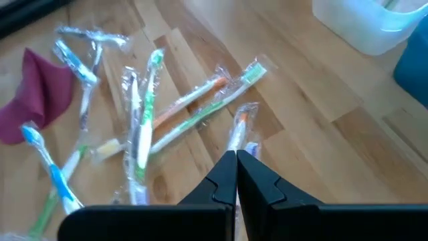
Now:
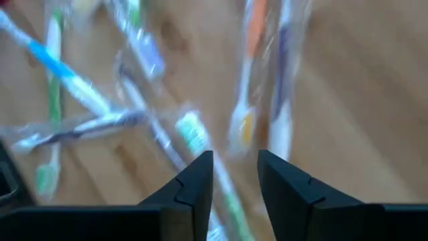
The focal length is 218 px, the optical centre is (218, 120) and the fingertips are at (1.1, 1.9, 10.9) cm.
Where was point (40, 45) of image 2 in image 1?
[57, 168]
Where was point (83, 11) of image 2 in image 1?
[104, 155]
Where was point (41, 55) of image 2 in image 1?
[54, 175]
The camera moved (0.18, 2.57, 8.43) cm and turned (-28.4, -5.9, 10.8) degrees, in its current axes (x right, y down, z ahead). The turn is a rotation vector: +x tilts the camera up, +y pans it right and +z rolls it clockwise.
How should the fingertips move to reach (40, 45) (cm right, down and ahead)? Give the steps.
Match in image 1: (57, 168)
Lens distortion: small
Without the rotation = (57, 168) rotated by (28.4, 5.9, -10.8) degrees = (92, 84)
Parallax in x = 92 - 40 = 52 px
Pixels from centre = 92 - 218 = -126 px
Depth = (focal length * move right - pixels from centre * move ahead) / parallax = (218 * 0.18 - (-126) * 8.43) / 52 = (39.24 - (-1062.18)) / 52 = 1101.42 / 52 = 21.2 cm
Right of the camera: about -17.6 cm
Down from the camera: about -7.3 cm
Offset = (right, down, depth) - fingertips = (-17.6, -7.3, 21.2) - (1.1, 1.9, 10.9) = (-18.7, -9.2, 10.3) cm
If I closed now, would that point be between the fingertips? no
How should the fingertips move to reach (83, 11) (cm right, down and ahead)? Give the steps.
Match in image 1: (104, 155)
Lens distortion: small
Without the rotation = (104, 155) rotated by (28.4, 5.9, -10.8) degrees = (127, 64)
Parallax in y = 64 - 11 = 53 px
Pixels from centre = 64 - 120 = -56 px
Depth = (focal length * move down - pixels from centre * move ahead) / parallax = (218 * 2.57 - (-56) * 8.43) / 53 = (560.26 - (-472.08)) / 53 = 1032.34 / 53 = 19.5 cm
Right of the camera: about -12.3 cm
Down from the camera: about -9.9 cm
Offset = (right, down, depth) - fingertips = (-12.3, -9.9, 19.5) - (1.1, 1.9, 10.9) = (-13.4, -11.8, 8.6) cm
If I closed now, would that point be between the fingertips? no
